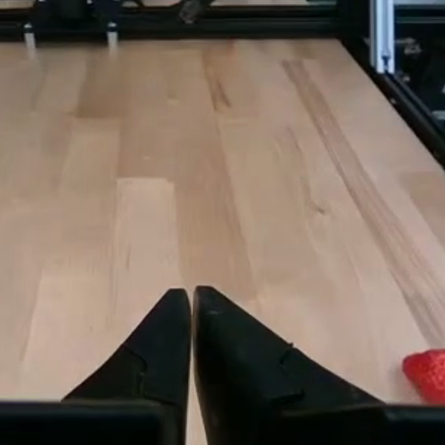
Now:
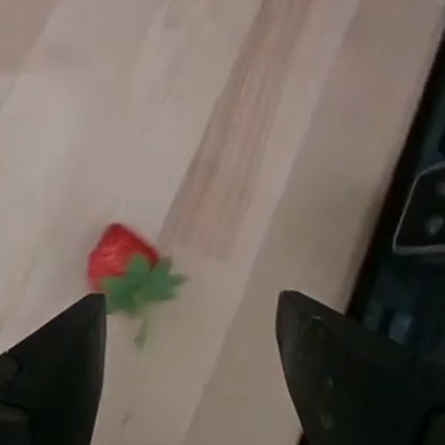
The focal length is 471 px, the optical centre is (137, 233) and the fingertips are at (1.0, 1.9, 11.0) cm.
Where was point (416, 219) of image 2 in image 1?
out of view
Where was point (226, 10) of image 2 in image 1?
[342, 216]
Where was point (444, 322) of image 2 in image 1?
out of view
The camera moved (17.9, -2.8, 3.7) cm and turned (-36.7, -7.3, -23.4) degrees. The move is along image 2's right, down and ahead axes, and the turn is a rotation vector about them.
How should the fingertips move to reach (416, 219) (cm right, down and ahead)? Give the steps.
In image 1: out of view, so can't triangulate
Depth by eye ~ 19.6 cm
Right of the camera = (x - centre x) * depth / focal length = (416 - 137) * 19.6 / 471 = 11.6 cm
Down from the camera = (y - centre y) * depth / focal length = (219 - 233) * 19.6 / 471 = -0.6 cm
From the fingertips = (right, down, depth) - fingertips = (11.6, -0.6, 19.6) - (1.0, 1.9, 11.0) = (10.6, -2.5, 8.6) cm
Between the fingers? no
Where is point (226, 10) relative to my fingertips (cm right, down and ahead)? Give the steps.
In image 1: (342, 216)
Lens distortion: small
Corrected for the turn = (342, 216) rotated by (36.7, 7.3, 23.4) degrees = (529, -10)
Shift in x = 529 - 226 = 303 px
Pixels from centre = 529 - 137 = 392 px
Depth = (focal length * move right - pixels from centre * move ahead) / shift = (471 * 17.9 - 392 * 3.7) / 303 = (8430.9 - 1450.4) / 303 = 6980.5 / 303 = 23.0 cm
Right of the camera = (x - centre x) * depth / focal length = (226 - 137) * 23.0 / 471 = 4.3 cm
Down from the camera = (y - centre y) * depth / focal length = (10 - 233) * 23.0 / 471 = -10.9 cm
From the fingertips = (right, down, depth) - fingertips = (4.3, -10.9, 23.0) - (1.0, 1.9, 11.0) = (3.3, -12.8, 12.0) cm
Between the fingers? no
